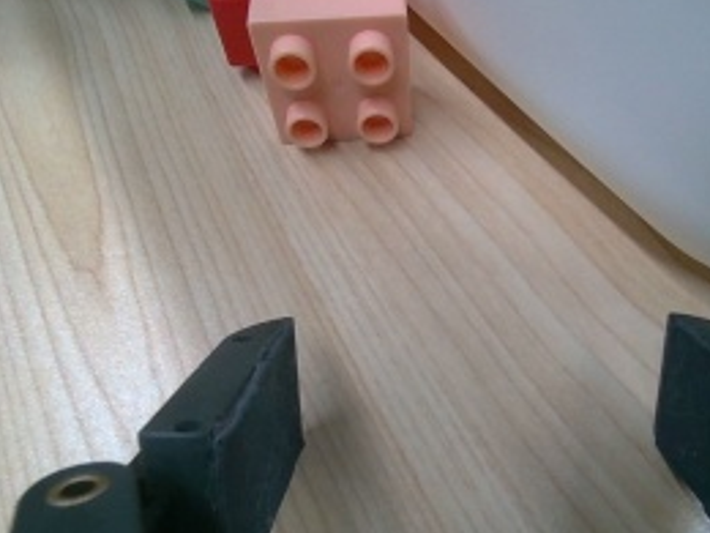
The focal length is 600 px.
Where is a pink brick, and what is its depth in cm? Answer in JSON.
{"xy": [329, 31], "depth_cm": 11.9}
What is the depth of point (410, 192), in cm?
13.5
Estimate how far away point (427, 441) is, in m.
0.106
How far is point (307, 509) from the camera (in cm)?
10.0
